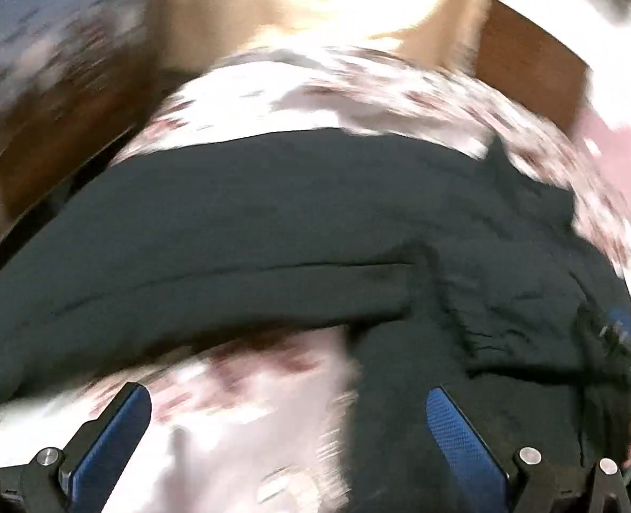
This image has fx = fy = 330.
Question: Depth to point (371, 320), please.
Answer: 19.2 centimeters, roughly.

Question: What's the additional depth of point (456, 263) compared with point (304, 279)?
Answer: Around 9.2 centimeters deeper.

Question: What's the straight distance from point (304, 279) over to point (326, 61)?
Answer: roughly 49.8 centimeters

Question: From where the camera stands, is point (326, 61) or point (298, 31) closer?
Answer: Should be point (326, 61).

